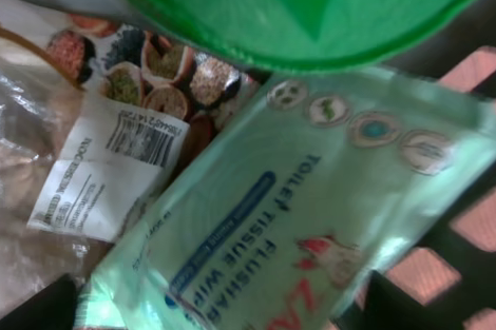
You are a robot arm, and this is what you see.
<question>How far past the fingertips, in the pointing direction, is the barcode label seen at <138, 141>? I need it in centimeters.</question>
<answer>3.1</answer>
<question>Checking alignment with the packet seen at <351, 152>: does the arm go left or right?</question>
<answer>right</answer>
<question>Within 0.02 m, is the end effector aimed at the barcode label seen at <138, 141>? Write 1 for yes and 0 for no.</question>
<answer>0</answer>
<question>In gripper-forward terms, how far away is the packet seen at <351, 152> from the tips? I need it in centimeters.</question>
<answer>1.6</answer>
